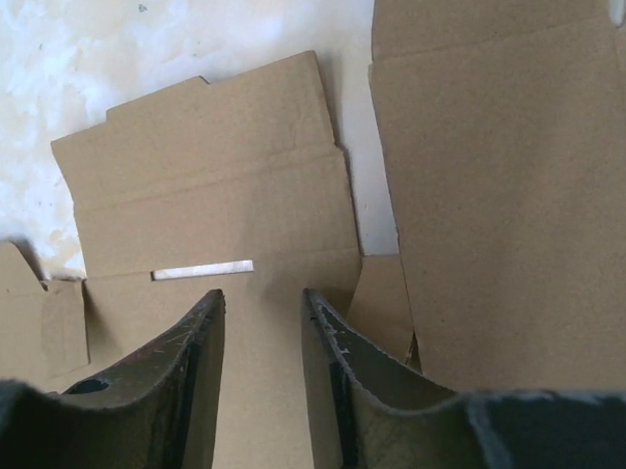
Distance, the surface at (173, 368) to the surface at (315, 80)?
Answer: Somewhere around 10.0 centimeters.
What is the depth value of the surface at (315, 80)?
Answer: Approximately 14.3 centimeters.
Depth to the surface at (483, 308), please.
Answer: Approximately 13.2 centimeters.
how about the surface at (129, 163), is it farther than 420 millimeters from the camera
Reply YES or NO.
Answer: NO
